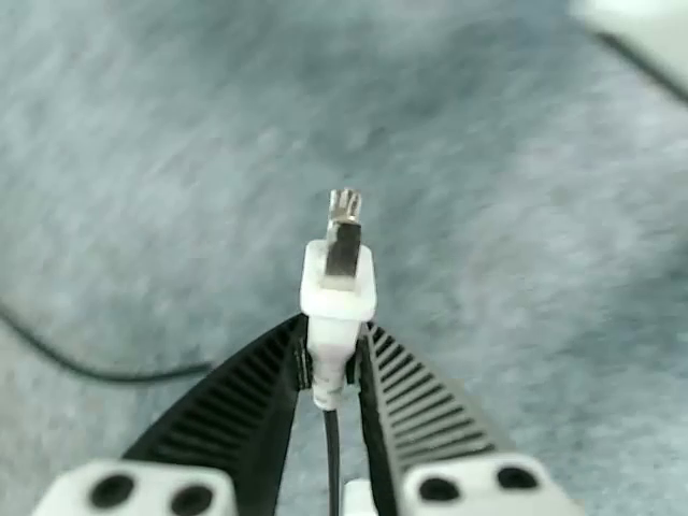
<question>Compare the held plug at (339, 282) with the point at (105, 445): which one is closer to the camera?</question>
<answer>the held plug at (339, 282)</answer>
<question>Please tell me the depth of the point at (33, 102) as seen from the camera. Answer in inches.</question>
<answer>~6.2 inches</answer>
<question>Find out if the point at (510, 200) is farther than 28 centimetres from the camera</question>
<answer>no</answer>
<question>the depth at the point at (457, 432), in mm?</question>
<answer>~85 millimetres</answer>
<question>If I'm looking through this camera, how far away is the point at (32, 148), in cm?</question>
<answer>~16.4 centimetres</answer>
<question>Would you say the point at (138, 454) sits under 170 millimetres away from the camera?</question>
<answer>yes</answer>
